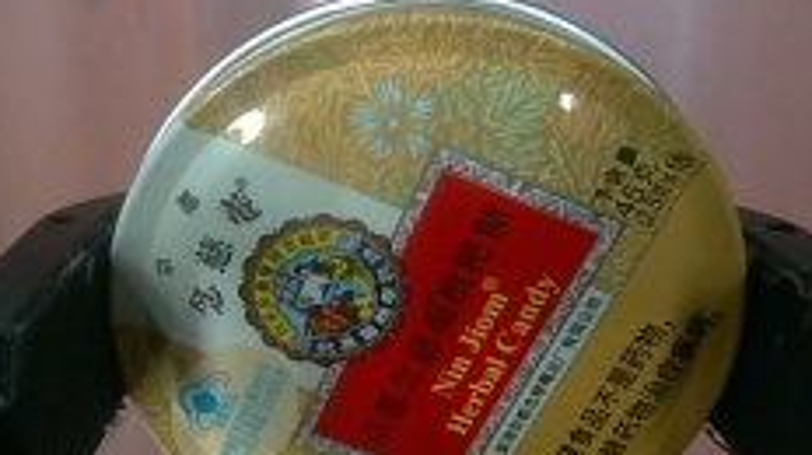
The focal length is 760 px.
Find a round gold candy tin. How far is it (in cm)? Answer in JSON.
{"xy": [432, 267], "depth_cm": 8.0}
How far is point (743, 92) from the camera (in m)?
0.21
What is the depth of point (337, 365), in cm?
8.5
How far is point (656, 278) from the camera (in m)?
0.08
